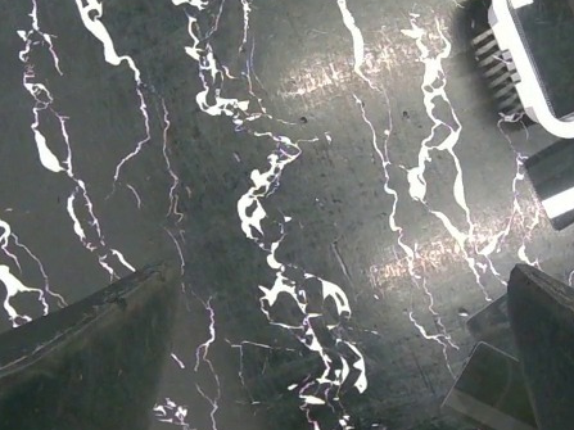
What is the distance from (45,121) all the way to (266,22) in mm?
145

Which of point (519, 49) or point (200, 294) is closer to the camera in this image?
point (519, 49)

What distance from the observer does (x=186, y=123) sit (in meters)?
0.35

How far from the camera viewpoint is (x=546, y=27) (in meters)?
0.32

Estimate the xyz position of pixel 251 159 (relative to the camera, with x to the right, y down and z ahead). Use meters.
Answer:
(-0.021, -0.034, 0.349)

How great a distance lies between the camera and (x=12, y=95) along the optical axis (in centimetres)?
34.5

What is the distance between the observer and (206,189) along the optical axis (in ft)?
1.15

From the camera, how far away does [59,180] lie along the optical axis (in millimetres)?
350

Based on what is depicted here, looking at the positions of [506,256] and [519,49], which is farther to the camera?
[506,256]

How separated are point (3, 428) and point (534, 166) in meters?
0.34

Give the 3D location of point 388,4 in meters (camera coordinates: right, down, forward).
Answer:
(0.064, -0.132, 0.339)

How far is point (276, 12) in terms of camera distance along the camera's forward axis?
0.34 meters

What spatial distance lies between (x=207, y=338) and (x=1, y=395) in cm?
28.6

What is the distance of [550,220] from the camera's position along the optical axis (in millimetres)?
352

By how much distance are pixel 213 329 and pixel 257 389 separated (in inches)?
1.91

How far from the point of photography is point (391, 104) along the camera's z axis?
1.133ft

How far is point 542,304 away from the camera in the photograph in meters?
0.12

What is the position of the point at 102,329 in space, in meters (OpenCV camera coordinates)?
(-0.034, 0.021, 0.107)

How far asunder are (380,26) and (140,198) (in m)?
0.18

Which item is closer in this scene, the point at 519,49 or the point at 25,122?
the point at 519,49
